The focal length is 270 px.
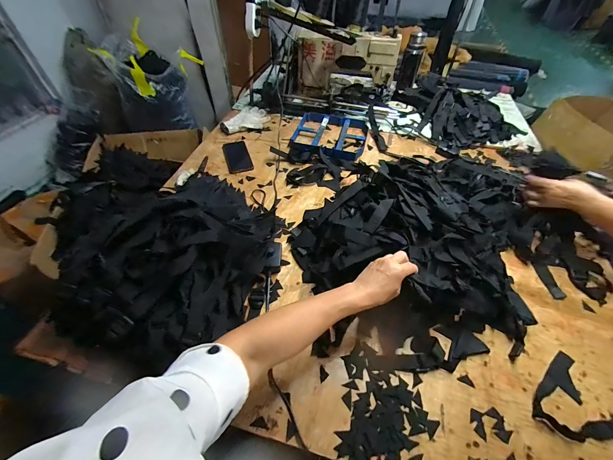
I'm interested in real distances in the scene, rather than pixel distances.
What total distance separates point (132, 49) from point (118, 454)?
220.7 cm

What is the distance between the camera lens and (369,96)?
1.270m

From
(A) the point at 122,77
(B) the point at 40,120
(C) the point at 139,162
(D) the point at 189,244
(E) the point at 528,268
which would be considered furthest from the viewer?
(B) the point at 40,120

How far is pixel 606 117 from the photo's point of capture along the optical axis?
61.37 inches

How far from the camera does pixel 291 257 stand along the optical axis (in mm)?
667

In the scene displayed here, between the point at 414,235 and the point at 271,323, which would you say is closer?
the point at 271,323

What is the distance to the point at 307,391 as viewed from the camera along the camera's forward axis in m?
0.483

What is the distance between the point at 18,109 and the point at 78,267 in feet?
7.451

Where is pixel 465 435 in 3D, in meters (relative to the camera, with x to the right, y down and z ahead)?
(0.263, 0.340, 0.448)

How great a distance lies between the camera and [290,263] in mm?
653

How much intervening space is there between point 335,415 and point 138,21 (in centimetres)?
210.5

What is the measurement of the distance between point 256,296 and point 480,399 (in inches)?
18.00

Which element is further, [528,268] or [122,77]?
[122,77]

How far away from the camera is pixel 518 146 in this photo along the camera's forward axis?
99.7 centimetres

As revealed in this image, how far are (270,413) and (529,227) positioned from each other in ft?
2.368

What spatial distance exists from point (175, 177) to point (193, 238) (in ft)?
1.464

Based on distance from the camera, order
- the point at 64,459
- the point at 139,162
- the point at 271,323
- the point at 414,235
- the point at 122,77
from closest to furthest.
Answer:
the point at 64,459 → the point at 271,323 → the point at 414,235 → the point at 139,162 → the point at 122,77

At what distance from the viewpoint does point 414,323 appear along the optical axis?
1.803 feet

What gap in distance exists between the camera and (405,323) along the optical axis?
553 millimetres

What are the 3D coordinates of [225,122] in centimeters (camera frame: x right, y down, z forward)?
(-31.5, -41.4, 104.5)

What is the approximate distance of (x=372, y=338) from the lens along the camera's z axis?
54.5cm

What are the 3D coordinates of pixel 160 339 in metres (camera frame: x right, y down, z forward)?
(-0.257, 0.193, 0.475)

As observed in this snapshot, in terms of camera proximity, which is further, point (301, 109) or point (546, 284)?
point (301, 109)
